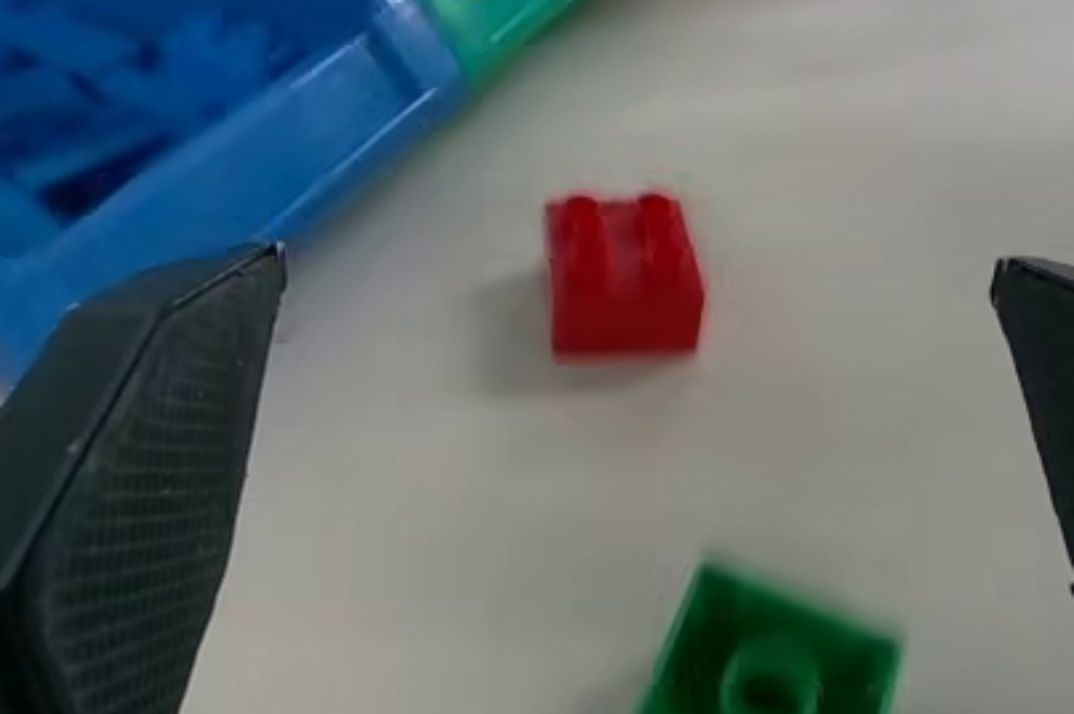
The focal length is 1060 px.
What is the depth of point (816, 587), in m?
0.18
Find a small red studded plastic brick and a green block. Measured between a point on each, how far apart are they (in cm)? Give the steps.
Small red studded plastic brick: pixel (624, 262), depth ≈ 21.9 cm
Green block: pixel (766, 707), depth ≈ 14.9 cm
Offset across the image ≈ 6.3 cm
Depth offset = 21.9 − 14.9 = 7.0 cm
Straight-line distance = √(offset across the image² + depth offset²) = √(6.3² + 7.0²) = 9.4 cm
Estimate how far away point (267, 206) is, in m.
0.21
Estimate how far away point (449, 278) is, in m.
0.24
